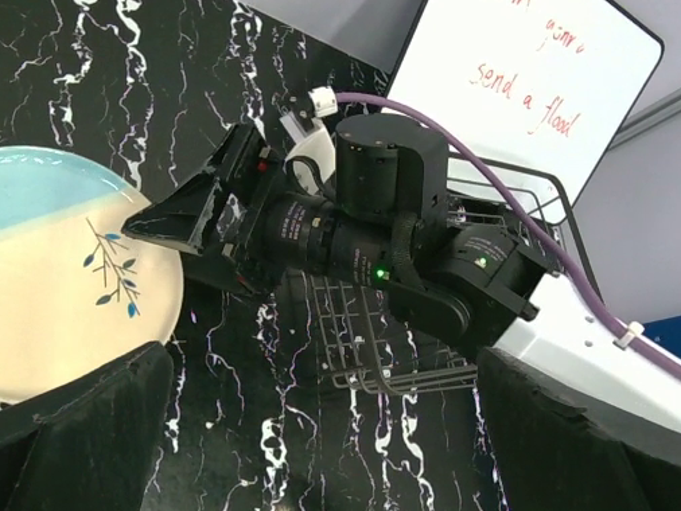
Query: Estimate the real-world distance between the surface at <70, 430> and the surface at <384, 4>. Measure in centimetres.
Result: 69.1 cm
Query: How far into the scene is the surface at <633, 203>, counting from the camera? Measure in centimetres.
Result: 90.0 cm
Query: How long would a straight line from the surface at <509, 453> to the surface at <115, 117> be? Measure in centimetres.
Result: 48.3 cm
